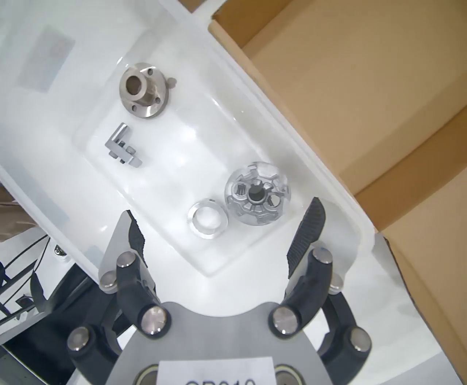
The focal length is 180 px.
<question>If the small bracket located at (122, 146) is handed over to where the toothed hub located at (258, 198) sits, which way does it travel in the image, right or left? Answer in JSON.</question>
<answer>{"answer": "right"}</answer>
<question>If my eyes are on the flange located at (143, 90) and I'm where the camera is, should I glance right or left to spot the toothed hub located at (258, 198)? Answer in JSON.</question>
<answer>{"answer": "right"}</answer>
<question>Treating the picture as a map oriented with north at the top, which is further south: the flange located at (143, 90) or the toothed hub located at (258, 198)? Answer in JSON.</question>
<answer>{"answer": "the toothed hub"}</answer>
